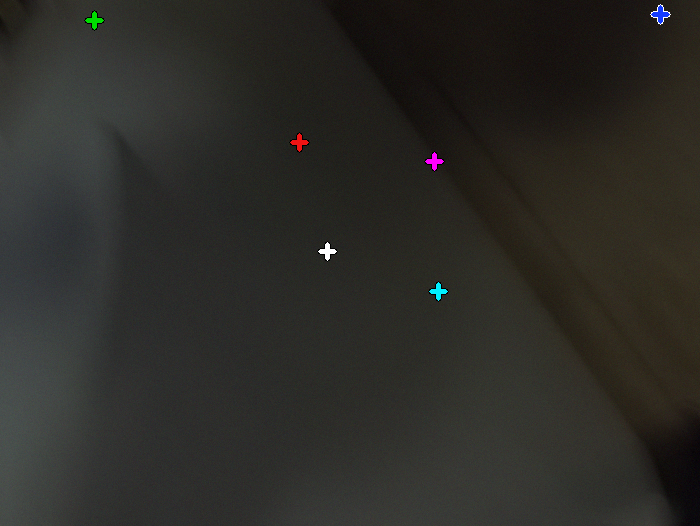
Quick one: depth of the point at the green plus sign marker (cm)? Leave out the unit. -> 64.5
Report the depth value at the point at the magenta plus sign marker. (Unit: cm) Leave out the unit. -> 123.9
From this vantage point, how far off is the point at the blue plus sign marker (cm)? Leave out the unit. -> 120.3
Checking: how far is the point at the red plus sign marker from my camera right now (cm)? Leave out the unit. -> 86.7
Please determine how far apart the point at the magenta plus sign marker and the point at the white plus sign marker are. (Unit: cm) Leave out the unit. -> 45.3
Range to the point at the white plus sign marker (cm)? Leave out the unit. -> 80.3
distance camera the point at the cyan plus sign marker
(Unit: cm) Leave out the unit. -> 99.4
